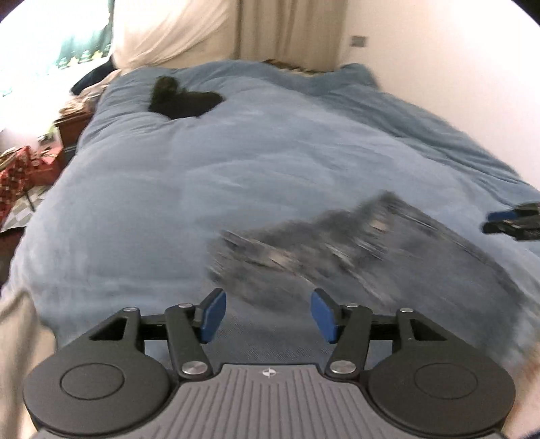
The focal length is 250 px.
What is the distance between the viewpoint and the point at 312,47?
150.5 centimetres

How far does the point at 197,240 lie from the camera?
36.3 cm

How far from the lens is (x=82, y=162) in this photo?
502 millimetres

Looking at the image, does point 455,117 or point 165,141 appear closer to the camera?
point 165,141

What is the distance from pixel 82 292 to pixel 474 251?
58.7 centimetres

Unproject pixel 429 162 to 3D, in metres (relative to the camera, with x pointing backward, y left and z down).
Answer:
(-0.565, -0.425, -0.203)

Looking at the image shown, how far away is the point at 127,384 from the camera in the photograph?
1.97 inches

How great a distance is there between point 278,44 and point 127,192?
1686mm

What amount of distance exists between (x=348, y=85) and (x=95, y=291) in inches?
62.44

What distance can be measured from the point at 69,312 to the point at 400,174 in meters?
0.631

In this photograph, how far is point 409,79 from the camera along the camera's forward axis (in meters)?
1.111

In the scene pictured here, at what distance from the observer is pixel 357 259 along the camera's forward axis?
345 millimetres

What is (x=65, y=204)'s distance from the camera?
380 mm

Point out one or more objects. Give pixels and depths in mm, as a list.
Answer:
- blue duvet (236, 169): 513 mm

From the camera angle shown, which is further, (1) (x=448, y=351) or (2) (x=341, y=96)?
(2) (x=341, y=96)

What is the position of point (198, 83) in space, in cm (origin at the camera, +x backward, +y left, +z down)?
(-113.0, 39.7, -83.3)

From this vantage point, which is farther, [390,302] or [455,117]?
[455,117]

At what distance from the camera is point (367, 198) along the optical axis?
43.9 cm
